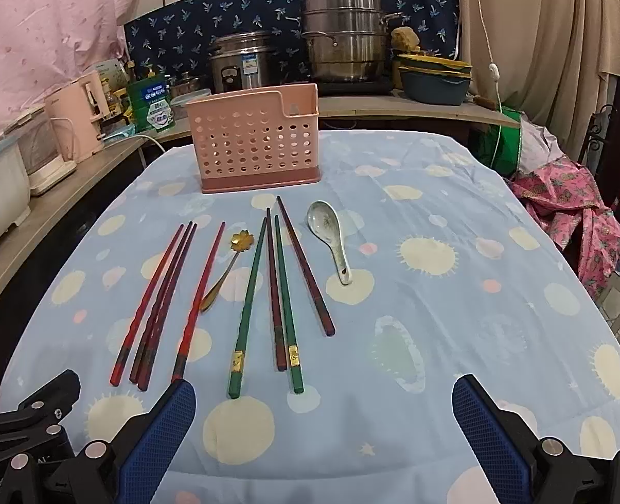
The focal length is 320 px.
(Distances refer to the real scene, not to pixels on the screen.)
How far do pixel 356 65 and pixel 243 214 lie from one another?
763 millimetres

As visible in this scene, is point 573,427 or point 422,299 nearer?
point 573,427

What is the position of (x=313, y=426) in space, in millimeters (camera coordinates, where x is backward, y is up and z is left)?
(-192, -117, -1)

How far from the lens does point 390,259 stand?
1.054ft

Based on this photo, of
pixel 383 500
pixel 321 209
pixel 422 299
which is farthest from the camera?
pixel 321 209

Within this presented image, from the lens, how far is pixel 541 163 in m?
0.82

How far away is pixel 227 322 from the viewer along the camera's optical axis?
274 mm

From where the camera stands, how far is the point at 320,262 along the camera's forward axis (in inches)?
12.90

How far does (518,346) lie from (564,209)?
31.64 inches

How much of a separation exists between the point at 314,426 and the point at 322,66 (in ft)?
3.35

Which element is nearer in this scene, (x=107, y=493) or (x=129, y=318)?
(x=107, y=493)

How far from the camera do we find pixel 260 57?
0.96 metres

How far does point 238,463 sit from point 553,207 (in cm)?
102.0

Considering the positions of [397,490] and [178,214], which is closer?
[397,490]

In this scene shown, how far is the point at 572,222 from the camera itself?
68.5cm

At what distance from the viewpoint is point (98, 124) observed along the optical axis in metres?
0.74

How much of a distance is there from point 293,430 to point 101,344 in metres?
0.21

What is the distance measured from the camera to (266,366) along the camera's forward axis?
235 millimetres

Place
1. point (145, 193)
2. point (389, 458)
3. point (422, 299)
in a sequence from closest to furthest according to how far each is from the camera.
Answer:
1. point (389, 458)
2. point (422, 299)
3. point (145, 193)

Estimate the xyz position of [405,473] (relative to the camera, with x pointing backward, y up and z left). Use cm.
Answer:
(-16.0, -13.8, -6.0)

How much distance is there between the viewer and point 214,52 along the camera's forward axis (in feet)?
3.11

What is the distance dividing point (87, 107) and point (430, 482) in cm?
105.3

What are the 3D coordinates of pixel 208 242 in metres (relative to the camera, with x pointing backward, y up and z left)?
(-0.374, 0.014, 0.123)
